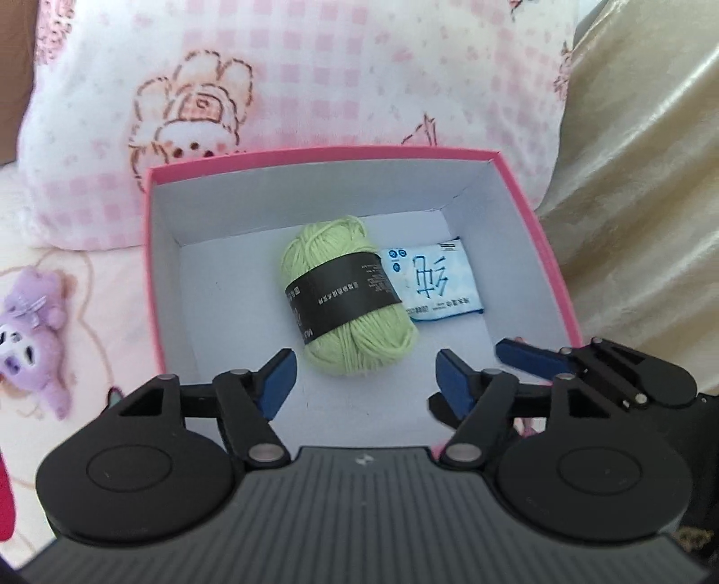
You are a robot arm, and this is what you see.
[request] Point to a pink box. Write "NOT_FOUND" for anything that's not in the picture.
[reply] [530, 216]
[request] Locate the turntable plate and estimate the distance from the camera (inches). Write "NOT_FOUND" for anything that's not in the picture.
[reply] NOT_FOUND
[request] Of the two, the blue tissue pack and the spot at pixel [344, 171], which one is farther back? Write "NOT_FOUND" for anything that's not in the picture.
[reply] blue tissue pack
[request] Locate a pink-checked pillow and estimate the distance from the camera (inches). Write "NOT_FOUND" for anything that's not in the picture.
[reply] [315, 68], 9.0 in
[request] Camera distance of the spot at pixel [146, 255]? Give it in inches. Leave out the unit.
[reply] 5.9
